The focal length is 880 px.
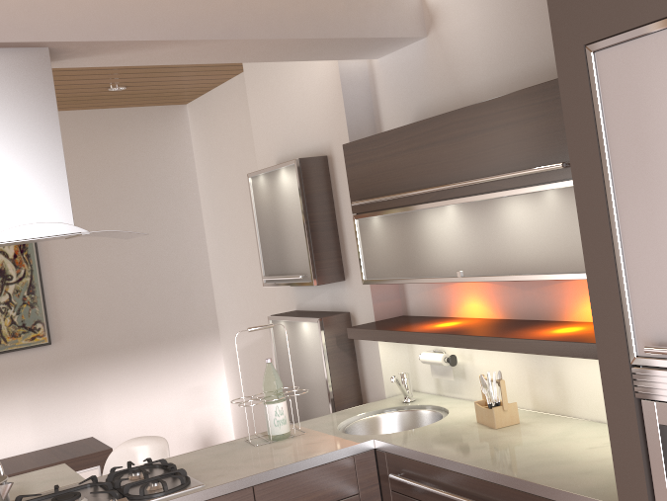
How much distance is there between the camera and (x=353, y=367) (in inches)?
164

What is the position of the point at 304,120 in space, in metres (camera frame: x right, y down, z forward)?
(-0.14, -0.64, 4.31)

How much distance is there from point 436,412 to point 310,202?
3.75 feet

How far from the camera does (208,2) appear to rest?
3.14 m

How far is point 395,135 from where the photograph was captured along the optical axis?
3.31m

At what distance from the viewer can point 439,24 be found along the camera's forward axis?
3488 mm

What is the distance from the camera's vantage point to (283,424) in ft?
11.5

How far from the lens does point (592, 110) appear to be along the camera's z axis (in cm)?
203

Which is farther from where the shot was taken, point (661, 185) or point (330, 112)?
point (330, 112)

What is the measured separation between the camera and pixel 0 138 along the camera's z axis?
287 cm

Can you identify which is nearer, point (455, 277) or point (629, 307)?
point (629, 307)

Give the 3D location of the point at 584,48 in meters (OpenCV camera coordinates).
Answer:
(0.59, -0.48, 2.02)

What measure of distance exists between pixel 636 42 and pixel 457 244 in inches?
50.5

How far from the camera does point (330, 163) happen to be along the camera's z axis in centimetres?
414

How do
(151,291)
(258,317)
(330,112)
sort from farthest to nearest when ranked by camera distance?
(151,291), (258,317), (330,112)

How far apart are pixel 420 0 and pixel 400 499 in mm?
1968

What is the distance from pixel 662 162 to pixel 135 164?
15.1 ft

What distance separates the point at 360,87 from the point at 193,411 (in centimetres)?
299

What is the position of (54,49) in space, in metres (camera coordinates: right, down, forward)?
(-0.93, -0.68, 3.00)

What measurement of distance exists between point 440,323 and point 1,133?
1770 millimetres

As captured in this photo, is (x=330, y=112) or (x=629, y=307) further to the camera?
(x=330, y=112)

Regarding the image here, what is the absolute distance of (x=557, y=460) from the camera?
2.65 metres

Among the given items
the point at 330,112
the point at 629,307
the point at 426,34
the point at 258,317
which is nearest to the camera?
the point at 629,307
